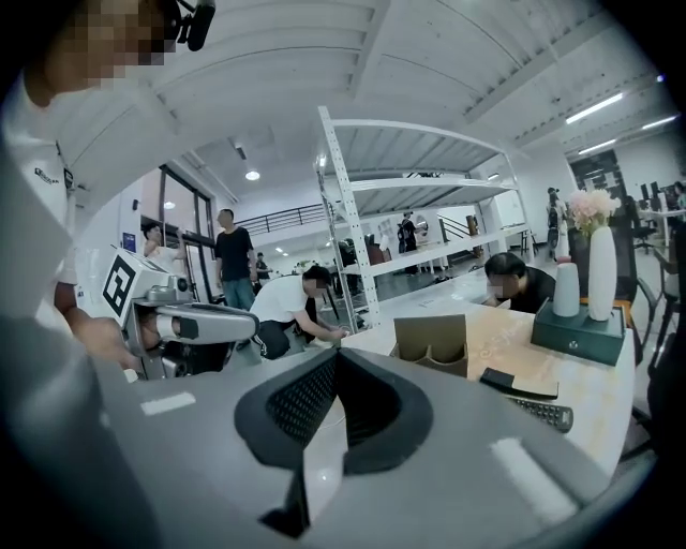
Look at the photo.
Operator: dist the spot at pixel (390, 380) to the holder at pixel (431, 342)? In millimeters, please. Reply in plain English.
Robot: Straight-line distance, the spot at pixel (390, 380) to the holder at pixel (431, 342): 325 millimeters.
Operator: Quick one: depth of the spot at pixel (409, 399)? In millimeters, please. Answer in a sentence.
Robot: The image puts the spot at pixel (409, 399) at a depth of 53 millimeters.
Operator: closest to cam between the holder at pixel (431, 342) and the spot at pixel (463, 158)? Answer in a sentence.
Robot: Comparing the holder at pixel (431, 342) with the spot at pixel (463, 158), the nearer to the camera is the holder at pixel (431, 342).
Operator: Compute the depth of the spot at pixel (206, 368) in camera coordinates. In millimeters, please. Answer in a sentence.
Robot: From the lens, the spot at pixel (206, 368) is about 153 millimeters away.
Operator: The spot at pixel (282, 313) or the spot at pixel (390, 380): which one is farther away from the camera? Answer in a sentence.
Robot: Between the spot at pixel (282, 313) and the spot at pixel (390, 380), the greater distance from the camera belongs to the spot at pixel (282, 313).
Operator: Identify whichever of the spot at pixel (222, 313) and the spot at pixel (285, 308) lies farther from the camera. Answer in a sentence.
Robot: Of the spot at pixel (222, 313) and the spot at pixel (285, 308), the one sitting further away is the spot at pixel (285, 308).
Operator: Please compute the straight-line distance between the spot at pixel (409, 399) and the spot at pixel (285, 308). In millimeters, please. Answer in a sentence.
Robot: The spot at pixel (409, 399) and the spot at pixel (285, 308) sit about 1417 millimeters from each other.
